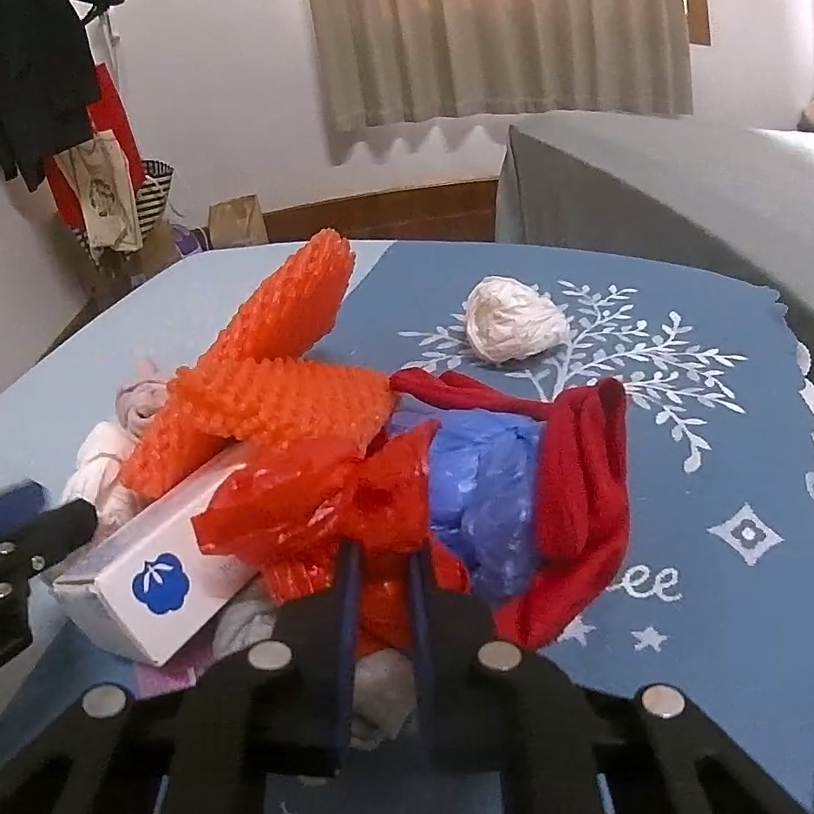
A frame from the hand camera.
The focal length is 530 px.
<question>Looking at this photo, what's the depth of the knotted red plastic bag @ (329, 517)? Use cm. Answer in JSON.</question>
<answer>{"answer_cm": 12.1}</answer>
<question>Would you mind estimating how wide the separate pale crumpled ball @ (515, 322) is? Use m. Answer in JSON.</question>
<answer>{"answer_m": 0.059}</answer>
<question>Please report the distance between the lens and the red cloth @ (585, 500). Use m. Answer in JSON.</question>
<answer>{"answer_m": 0.148}</answer>
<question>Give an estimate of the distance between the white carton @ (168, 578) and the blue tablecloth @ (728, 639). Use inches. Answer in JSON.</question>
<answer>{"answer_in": 7.1}</answer>
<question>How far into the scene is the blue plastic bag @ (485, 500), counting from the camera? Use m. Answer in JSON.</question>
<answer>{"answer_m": 0.166}</answer>
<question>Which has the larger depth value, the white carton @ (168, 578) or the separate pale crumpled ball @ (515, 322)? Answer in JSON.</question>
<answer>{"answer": "separate pale crumpled ball"}</answer>
